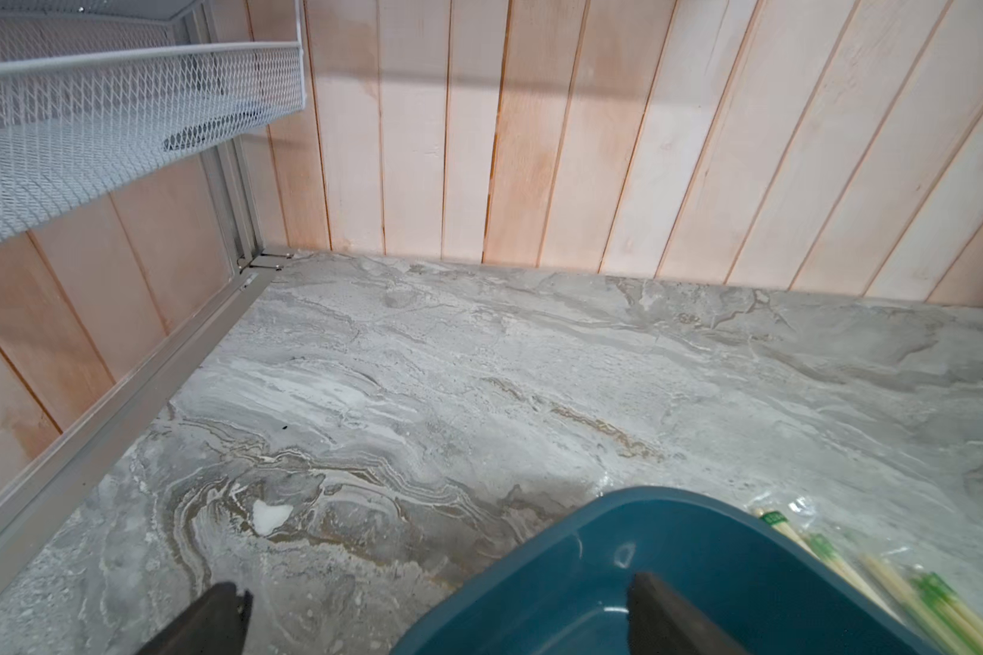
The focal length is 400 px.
For a straight-on approach to the shallow dark teal plastic tray near (521, 646), shift the end effector 35 mm right and 77 mm down.
Measured along the approach axis, the fingertips are short of the shallow dark teal plastic tray near (521, 646) by 33 mm.
